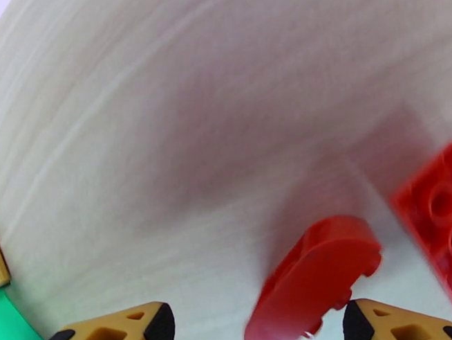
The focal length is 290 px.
Give me the side offset to the red lego at (441, 206), measured from the fingertips.
[A] 6 centimeters to the right [B] 6 centimeters to the left
Answer: [A] 6 centimeters to the right
Check the wrist cam and decide if the hand goes up or down to aim at the red lego at (441, 206).
[A] down [B] up
Answer: [B] up
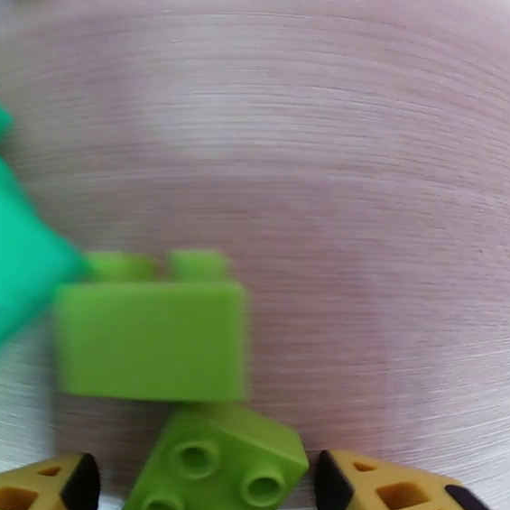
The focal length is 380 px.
Check the wrist cam and decide if the hand goes up or down to aim at the green lego at (223, 466).
[A] up [B] down
Answer: [A] up
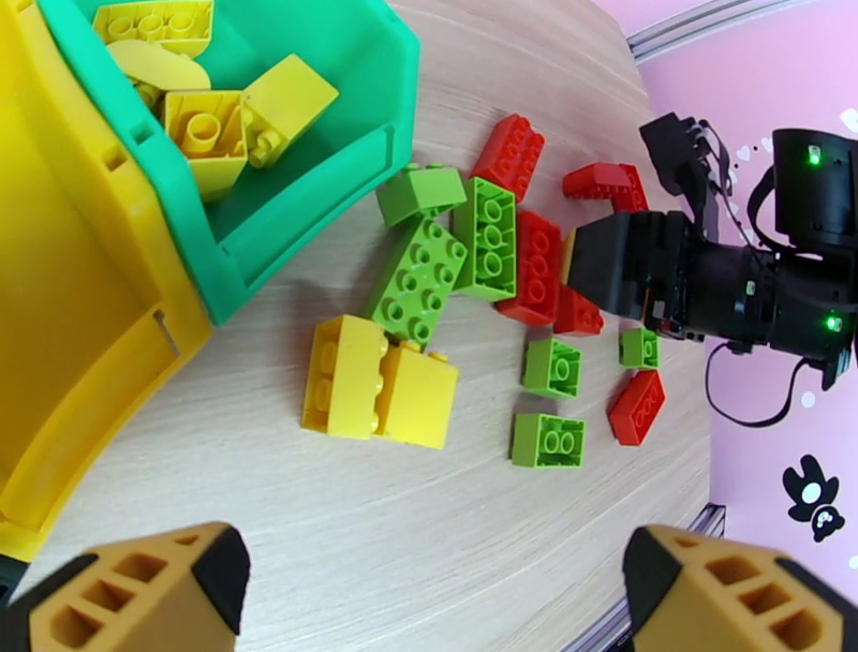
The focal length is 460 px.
Check the wrist cam and decide if the hand goes up or down to aim at the yellow brick at (290, 95).
[A] up [B] down
Answer: [A] up
